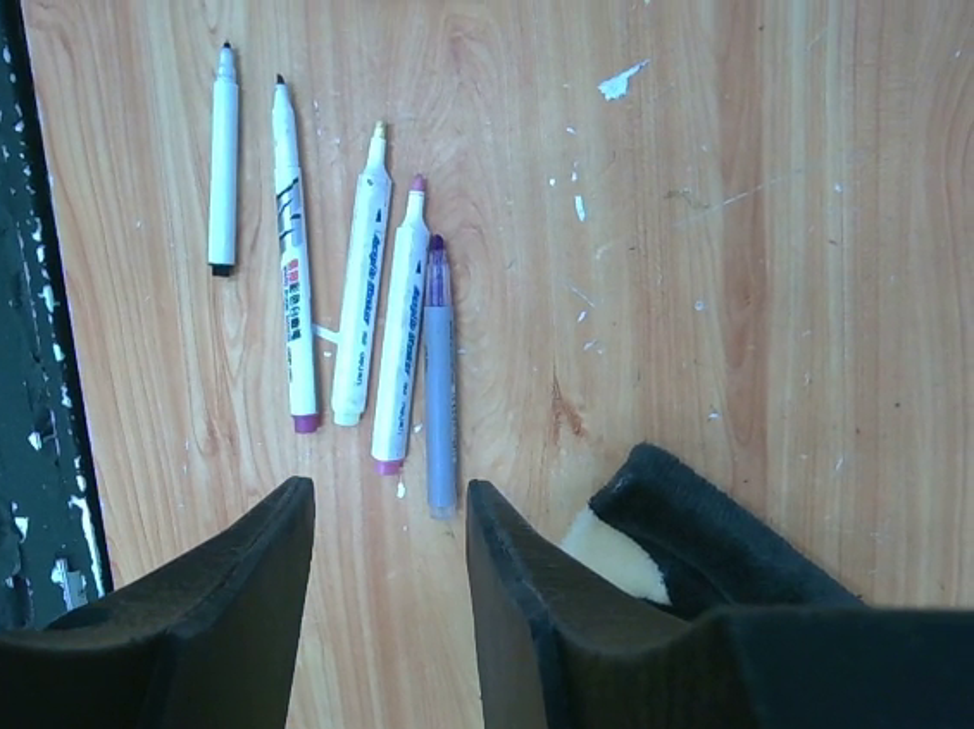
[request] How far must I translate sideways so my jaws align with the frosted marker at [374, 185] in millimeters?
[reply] Left: 9 mm.
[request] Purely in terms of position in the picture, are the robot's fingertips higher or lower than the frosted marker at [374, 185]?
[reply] Lower.
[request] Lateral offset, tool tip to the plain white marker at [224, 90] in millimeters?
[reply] Left: 65 mm.
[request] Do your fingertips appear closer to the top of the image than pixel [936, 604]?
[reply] Yes.
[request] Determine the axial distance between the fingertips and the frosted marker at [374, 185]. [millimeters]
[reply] About 134 mm.
